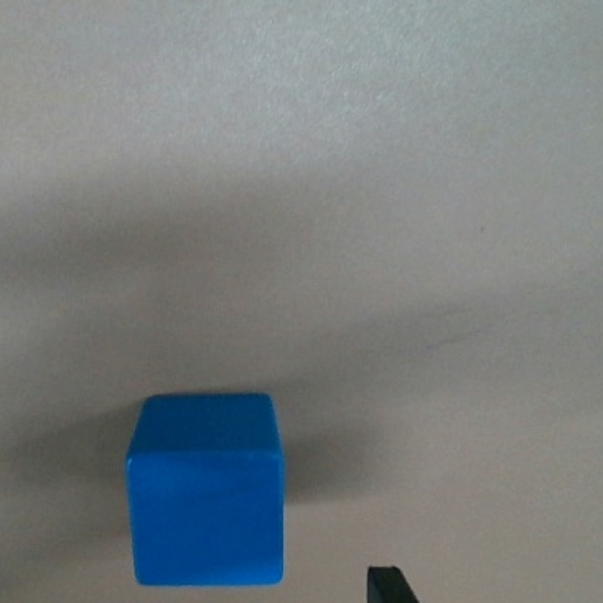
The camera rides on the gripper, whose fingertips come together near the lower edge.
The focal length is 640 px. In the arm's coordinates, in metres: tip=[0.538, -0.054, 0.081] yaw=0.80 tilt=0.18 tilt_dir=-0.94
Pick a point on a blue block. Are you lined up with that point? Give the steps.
Blue block: at (206, 490)
Spot straight below the gripper: (187, 501)
Error right in the image: about 0.007 m
Error up in the image: about 0.004 m
Image right, in the arm's axes = (cos(yaw), sin(yaw)) = (cos(0.80), sin(0.80)) = (0.697, 0.717)
Image up, in the arm's axes = (-sin(yaw), cos(yaw)) = (-0.717, 0.697)
Move = error right * image right + error up * image up = 0.007 * (0.697, 0.717) + 0.004 * (-0.717, 0.697) = (0.002, 0.008) m
Target = tip + move = (0.538, -0.054) + (0.002, 0.008) = (0.540, -0.046) m
Length of the move = sqrt(0.002^2 + 0.008^2) = 0.008 m
Lined up (within 0.02 m)? 0.008 < 0.02, so yes
